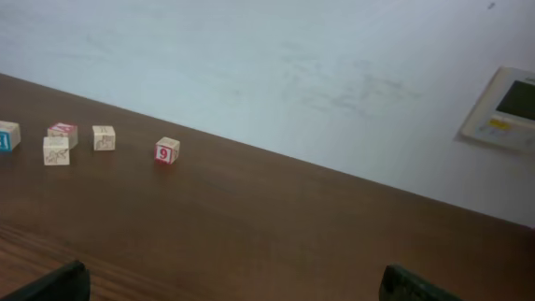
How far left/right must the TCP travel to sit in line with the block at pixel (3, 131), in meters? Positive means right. -0.314
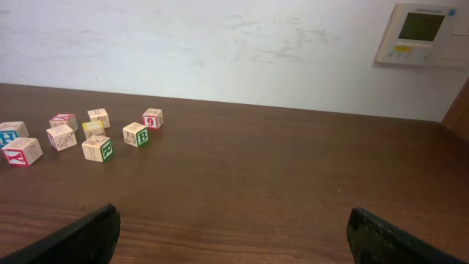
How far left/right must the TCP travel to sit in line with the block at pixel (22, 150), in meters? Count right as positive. -0.305
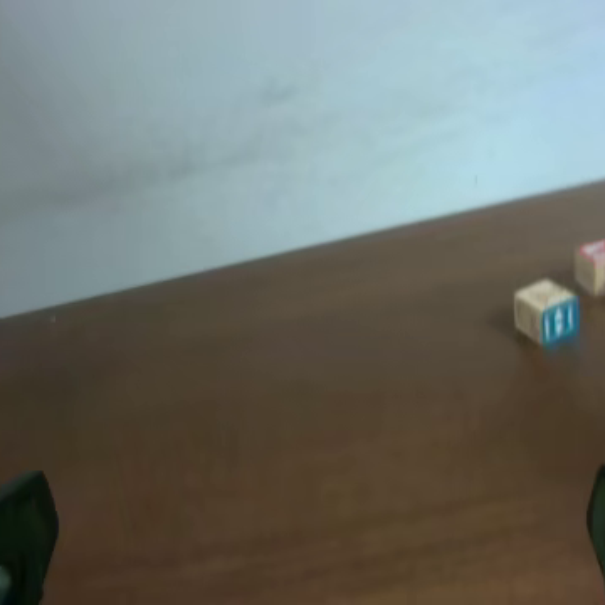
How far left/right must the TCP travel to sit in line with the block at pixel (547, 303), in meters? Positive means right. +0.153
